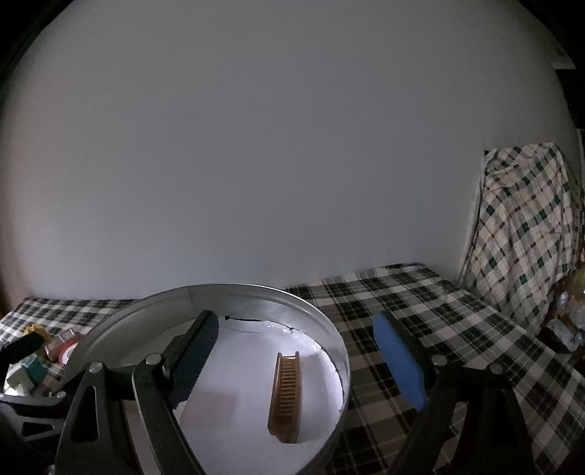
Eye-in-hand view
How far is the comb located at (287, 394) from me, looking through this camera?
0.163 metres

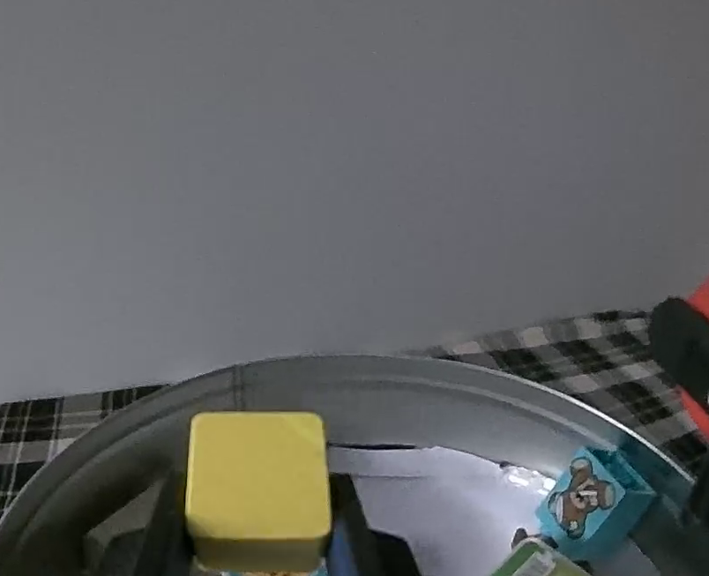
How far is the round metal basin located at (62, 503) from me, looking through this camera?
0.166 metres

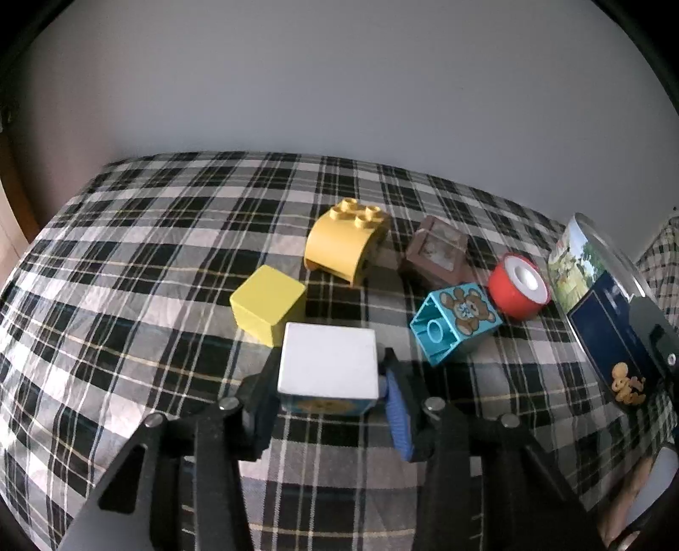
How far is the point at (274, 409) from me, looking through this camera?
0.092 metres

